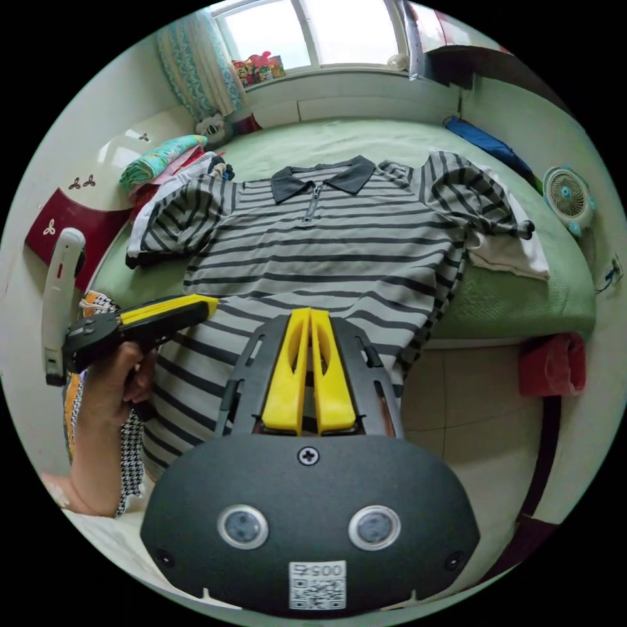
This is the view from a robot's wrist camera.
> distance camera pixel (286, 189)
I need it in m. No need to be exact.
Roughly 0.38 metres
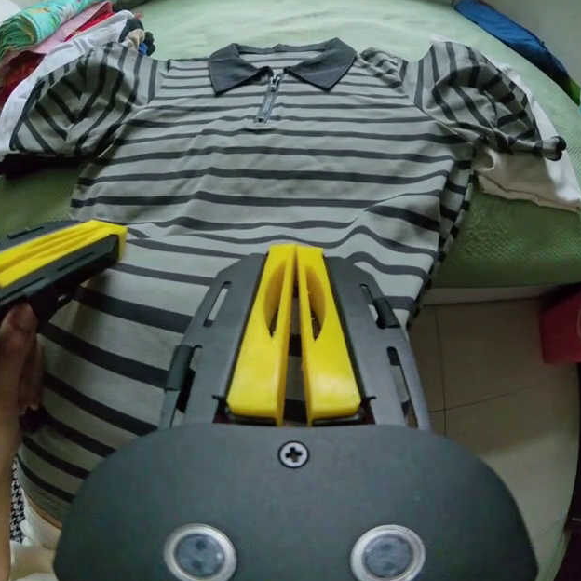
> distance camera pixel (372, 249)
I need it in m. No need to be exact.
Roughly 0.20 metres
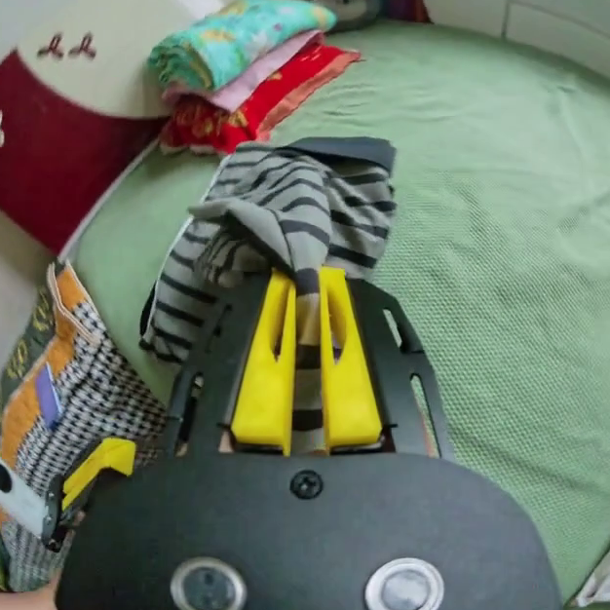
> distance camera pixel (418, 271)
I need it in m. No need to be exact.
Roughly 0.36 metres
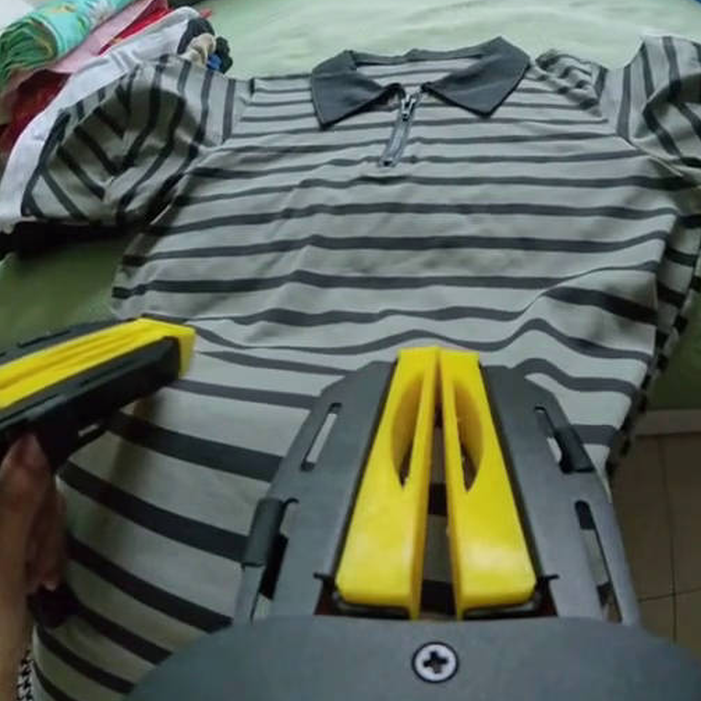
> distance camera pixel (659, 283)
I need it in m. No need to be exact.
Roughly 0.22 metres
